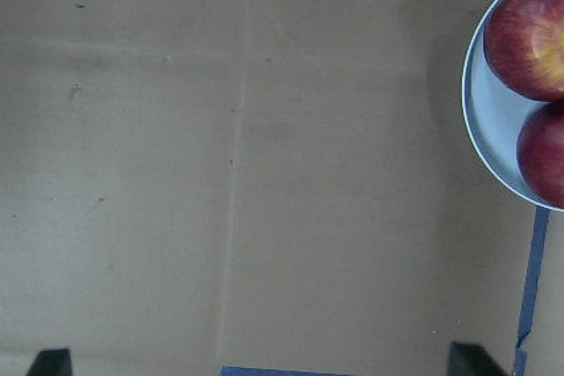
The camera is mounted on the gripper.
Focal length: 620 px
measured depth of the streaky red-orange apple at (x=556, y=33) (millimeters)	368
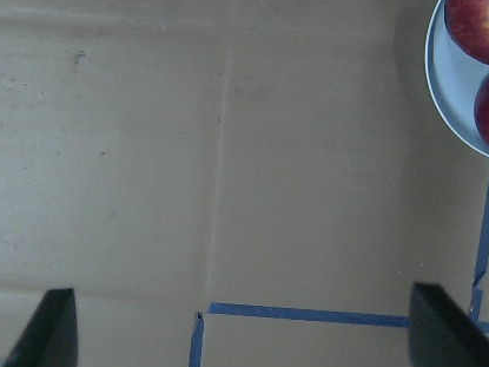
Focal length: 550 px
measured depth of the plate at (x=454, y=72) (millimeters)	434
